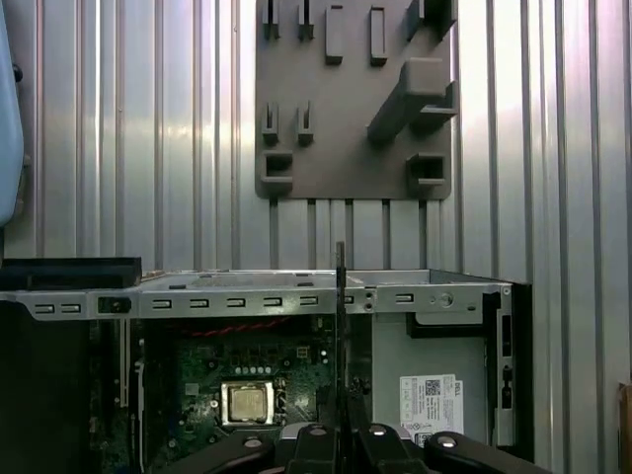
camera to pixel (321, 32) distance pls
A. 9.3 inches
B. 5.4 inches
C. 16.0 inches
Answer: C.
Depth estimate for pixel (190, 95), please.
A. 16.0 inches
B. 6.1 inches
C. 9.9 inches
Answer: A.
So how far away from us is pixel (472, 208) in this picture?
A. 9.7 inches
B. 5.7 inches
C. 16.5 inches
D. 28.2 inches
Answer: C.
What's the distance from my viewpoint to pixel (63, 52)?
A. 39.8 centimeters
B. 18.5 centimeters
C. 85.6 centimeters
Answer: A.
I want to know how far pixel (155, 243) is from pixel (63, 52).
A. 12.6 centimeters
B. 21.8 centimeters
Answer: B.
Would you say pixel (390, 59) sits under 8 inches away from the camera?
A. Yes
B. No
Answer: B.
